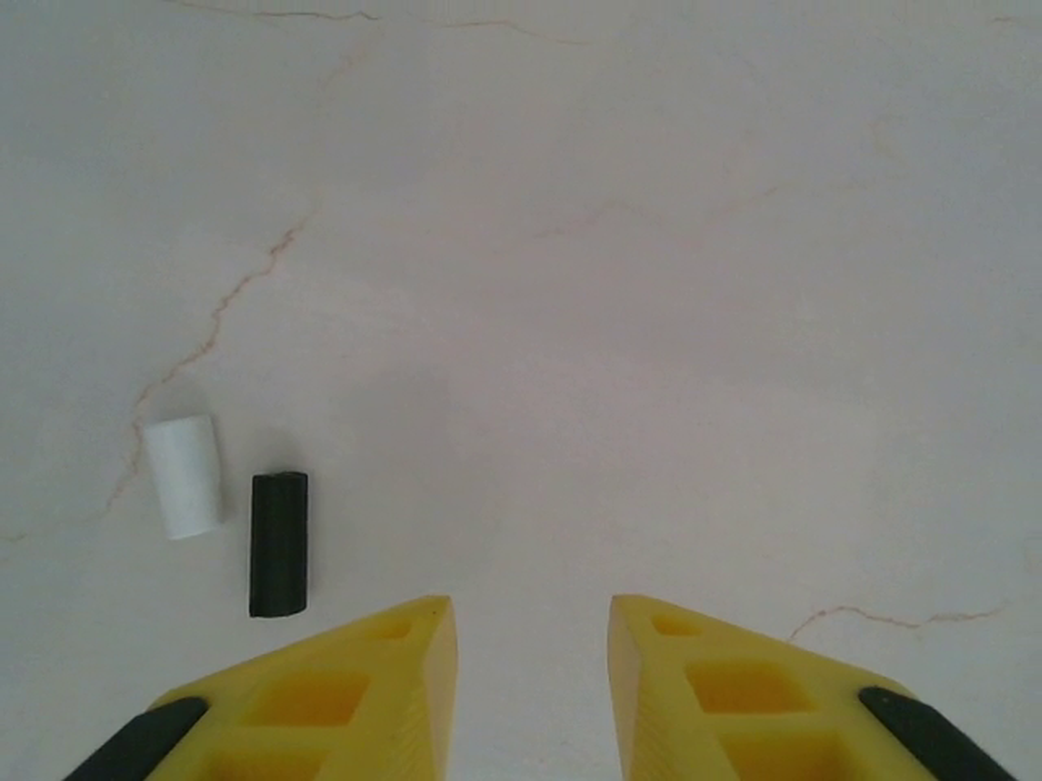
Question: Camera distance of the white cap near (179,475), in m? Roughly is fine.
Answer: 0.17

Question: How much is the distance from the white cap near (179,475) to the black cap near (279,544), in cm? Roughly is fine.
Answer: 3

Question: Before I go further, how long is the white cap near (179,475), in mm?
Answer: 31

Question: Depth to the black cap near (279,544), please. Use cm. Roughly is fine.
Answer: 17

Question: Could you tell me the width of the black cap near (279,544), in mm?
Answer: 14

